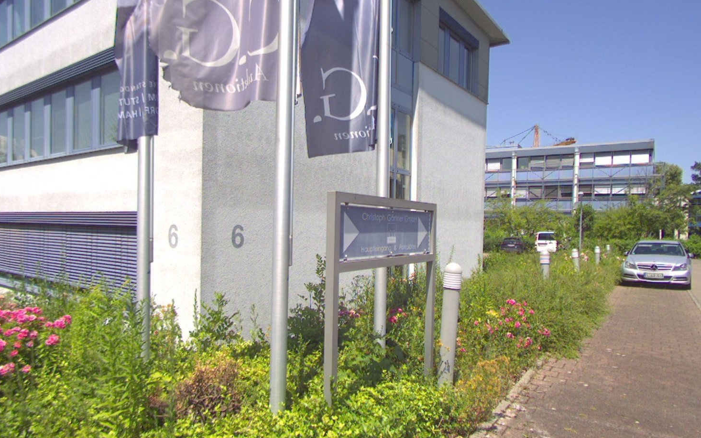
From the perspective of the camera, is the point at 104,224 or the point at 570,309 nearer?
the point at 570,309

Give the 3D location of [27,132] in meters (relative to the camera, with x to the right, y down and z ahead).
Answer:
(-8.62, -2.24, 12.15)

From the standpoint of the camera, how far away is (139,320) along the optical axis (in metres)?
8.71

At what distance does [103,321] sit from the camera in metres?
9.45

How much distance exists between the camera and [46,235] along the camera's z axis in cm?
1128

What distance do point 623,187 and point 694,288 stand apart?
37320 mm

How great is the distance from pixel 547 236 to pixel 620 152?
19.1m

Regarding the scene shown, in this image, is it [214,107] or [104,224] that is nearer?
[214,107]

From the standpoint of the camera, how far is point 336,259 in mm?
2875

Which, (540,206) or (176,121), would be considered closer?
(176,121)

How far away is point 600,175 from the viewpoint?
4859cm

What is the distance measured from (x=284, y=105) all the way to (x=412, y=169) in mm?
11103

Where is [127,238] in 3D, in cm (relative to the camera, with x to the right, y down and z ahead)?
(-444, 38, 914)

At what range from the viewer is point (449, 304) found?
6544 mm

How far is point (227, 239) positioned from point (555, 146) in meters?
48.9

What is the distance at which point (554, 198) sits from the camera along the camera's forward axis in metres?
50.8

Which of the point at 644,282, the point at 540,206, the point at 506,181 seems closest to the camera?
the point at 644,282

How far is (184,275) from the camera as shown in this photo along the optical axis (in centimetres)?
790

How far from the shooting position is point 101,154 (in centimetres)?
953

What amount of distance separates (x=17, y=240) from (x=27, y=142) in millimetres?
2589

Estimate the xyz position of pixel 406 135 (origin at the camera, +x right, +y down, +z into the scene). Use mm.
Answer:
(1614, -2321, 14088)

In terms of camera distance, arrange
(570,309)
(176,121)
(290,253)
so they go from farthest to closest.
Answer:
(176,121)
(570,309)
(290,253)

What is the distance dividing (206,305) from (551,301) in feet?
15.9
